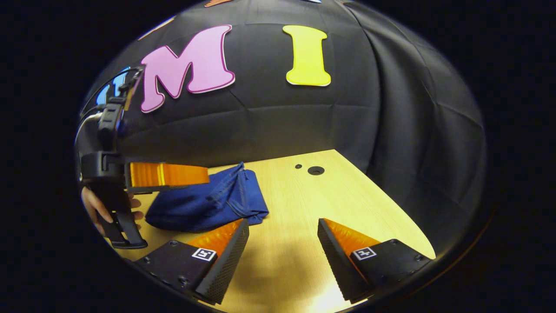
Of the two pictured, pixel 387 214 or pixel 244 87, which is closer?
pixel 387 214

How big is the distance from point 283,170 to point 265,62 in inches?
15.71

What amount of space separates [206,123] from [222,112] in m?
0.069

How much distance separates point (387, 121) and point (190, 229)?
2.617ft

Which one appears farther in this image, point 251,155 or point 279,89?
point 251,155

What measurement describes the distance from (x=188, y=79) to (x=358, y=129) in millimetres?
663

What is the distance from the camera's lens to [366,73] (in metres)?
0.363

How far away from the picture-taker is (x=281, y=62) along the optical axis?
0.321m

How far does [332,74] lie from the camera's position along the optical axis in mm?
362

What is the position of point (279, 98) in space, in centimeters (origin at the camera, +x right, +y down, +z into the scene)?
(0.3, -21.7, 39.5)

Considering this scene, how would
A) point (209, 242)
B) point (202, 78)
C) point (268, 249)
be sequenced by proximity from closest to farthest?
point (209, 242) → point (268, 249) → point (202, 78)

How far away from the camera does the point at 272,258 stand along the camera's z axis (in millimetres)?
186

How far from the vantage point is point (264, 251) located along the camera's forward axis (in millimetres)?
203

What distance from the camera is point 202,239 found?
0.086m

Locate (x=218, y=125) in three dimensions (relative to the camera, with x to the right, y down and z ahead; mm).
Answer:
(-200, -127, 416)

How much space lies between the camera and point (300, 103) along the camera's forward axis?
1.361ft

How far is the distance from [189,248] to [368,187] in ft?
1.279

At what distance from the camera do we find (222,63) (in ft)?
0.948

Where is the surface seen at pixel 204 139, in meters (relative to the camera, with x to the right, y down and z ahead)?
(-0.261, -0.081, 0.437)

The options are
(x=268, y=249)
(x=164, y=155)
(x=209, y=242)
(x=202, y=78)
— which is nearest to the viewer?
(x=209, y=242)

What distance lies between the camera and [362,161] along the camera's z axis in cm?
60.7

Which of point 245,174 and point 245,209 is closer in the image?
point 245,209

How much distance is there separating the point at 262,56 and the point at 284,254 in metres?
0.548
